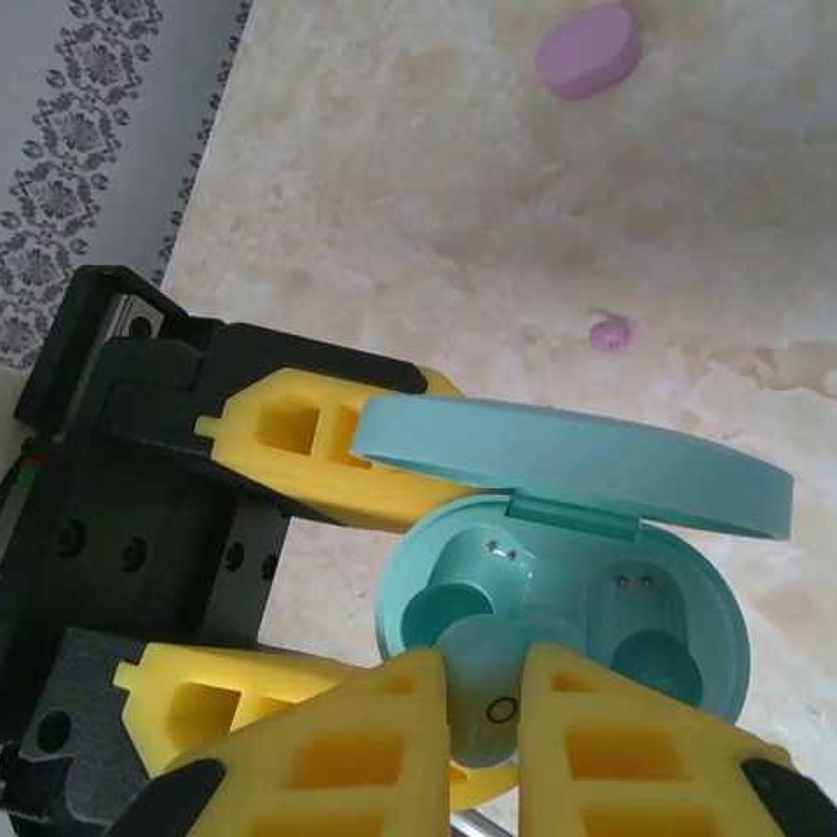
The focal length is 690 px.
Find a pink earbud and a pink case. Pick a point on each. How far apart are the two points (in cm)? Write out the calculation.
Pink earbud: pixel (607, 330), depth ≈ 37.1 cm
Pink case: pixel (586, 47), depth ≈ 39.1 cm
Difference in the image plane ≈ 16.6 cm
Depth difference = 39.1 - 37.1 = 2.0 cm
Distance = √(difference in the image plane² + depth difference²) = √(16.6² + 2.0²) = 16.7 cm
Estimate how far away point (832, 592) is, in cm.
31.0
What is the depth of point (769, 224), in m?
0.350
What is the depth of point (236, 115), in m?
0.583
